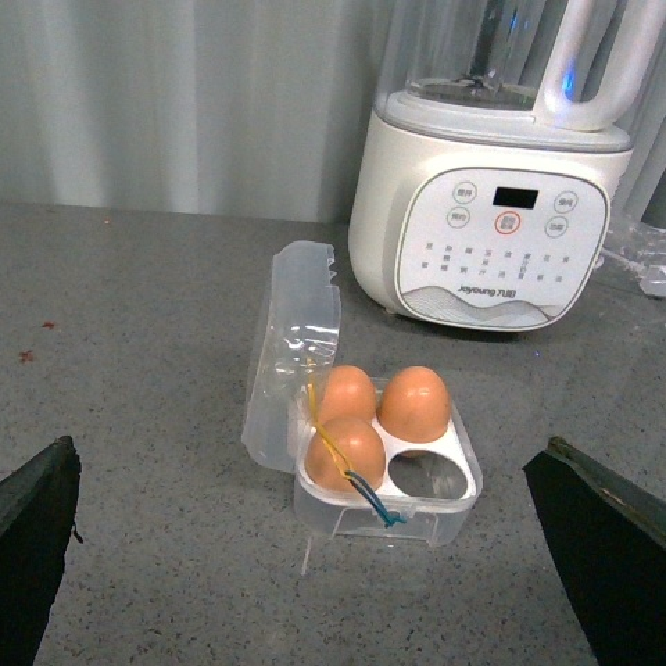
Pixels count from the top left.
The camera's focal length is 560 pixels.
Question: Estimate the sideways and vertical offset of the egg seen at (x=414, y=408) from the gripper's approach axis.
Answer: right: 82 mm, then down: 121 mm

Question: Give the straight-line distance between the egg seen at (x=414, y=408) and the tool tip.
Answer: 229 mm

